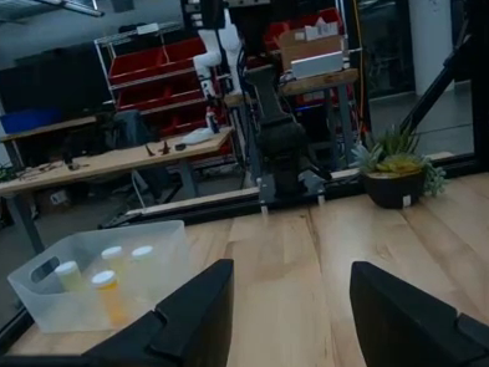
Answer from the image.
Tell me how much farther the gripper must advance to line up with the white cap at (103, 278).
31.2 centimetres

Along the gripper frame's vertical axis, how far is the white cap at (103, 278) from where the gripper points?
17.3 centimetres down

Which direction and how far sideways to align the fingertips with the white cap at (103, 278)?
19.5 centimetres to the left

